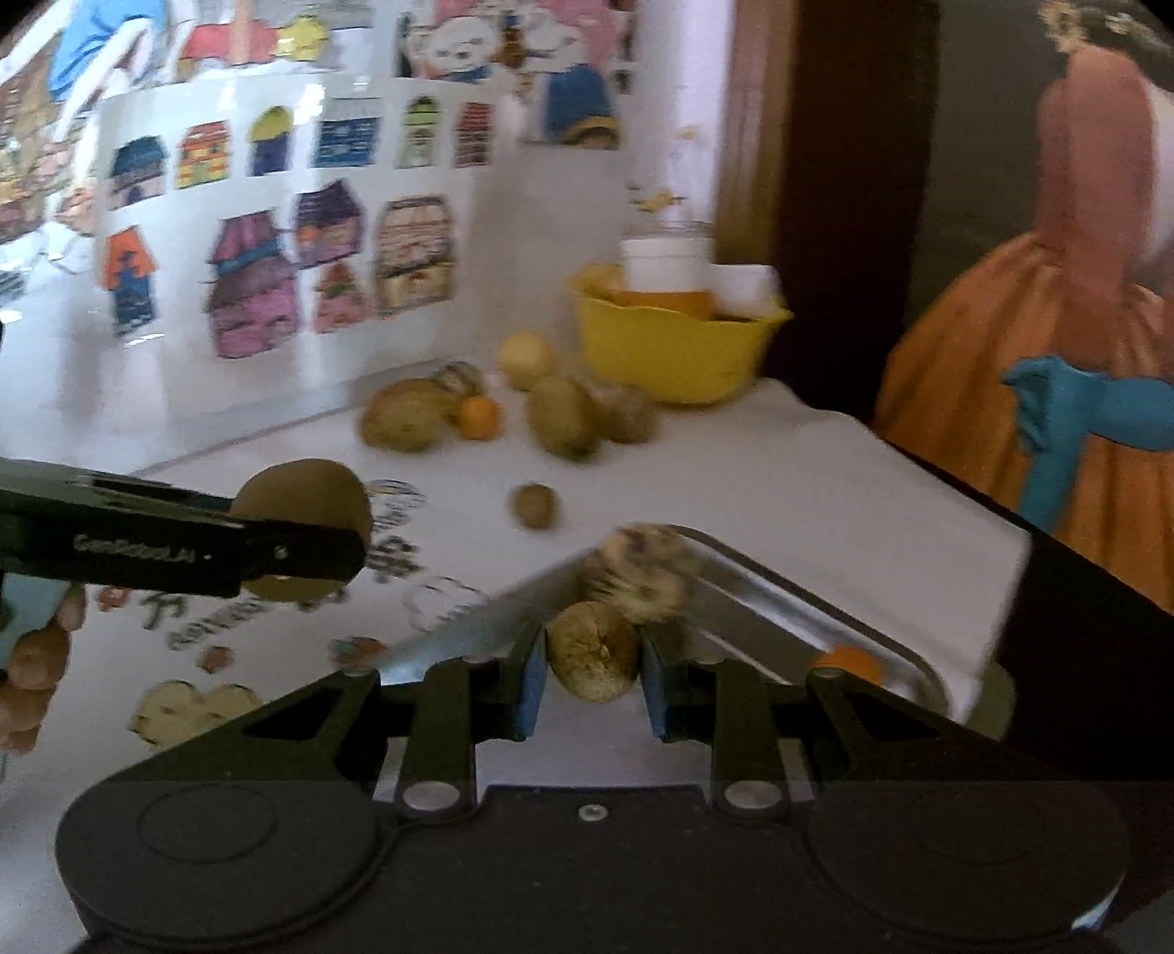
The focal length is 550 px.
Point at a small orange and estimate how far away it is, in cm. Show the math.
Position in the image: (478, 415)
Opposite edges: (477, 439), (480, 395)
Span in the image = √((480 - 477)² + (439 - 395)²) = 44 px
Actual span ≈ 3.5 cm
Distance = focal length × actual span / span in the image = 550 × 3.5 / 44 = 43.8 cm
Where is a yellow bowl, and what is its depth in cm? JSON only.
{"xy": [679, 359], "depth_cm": 45.0}
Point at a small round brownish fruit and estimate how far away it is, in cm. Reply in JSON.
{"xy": [593, 647], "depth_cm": 12.6}
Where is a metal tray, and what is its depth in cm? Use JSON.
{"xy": [748, 614], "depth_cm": 28.7}
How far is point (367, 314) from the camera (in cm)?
41.6
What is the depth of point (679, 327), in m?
0.424
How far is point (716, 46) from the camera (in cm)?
44.4
